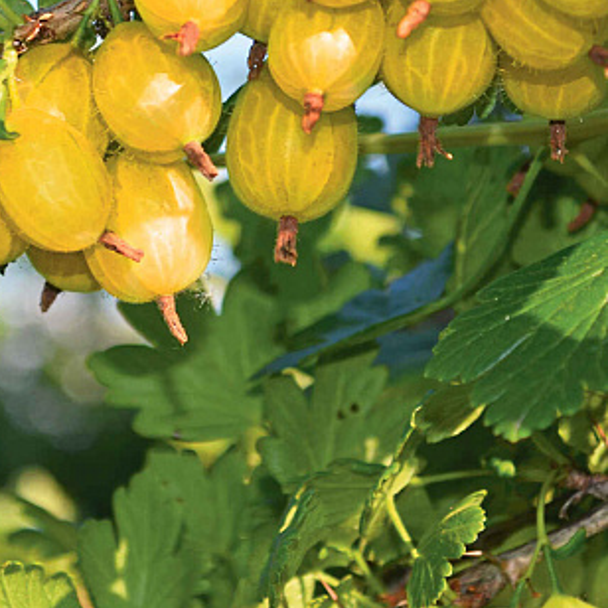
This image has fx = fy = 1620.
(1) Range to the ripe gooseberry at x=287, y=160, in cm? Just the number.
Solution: 22.3
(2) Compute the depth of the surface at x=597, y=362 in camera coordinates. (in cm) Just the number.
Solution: 20.6
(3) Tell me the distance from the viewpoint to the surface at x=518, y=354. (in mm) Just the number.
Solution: 215
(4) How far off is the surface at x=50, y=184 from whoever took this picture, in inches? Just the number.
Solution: 8.4
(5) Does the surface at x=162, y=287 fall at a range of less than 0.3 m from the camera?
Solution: yep
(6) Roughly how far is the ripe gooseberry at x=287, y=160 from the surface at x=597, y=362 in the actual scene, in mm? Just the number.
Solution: 49
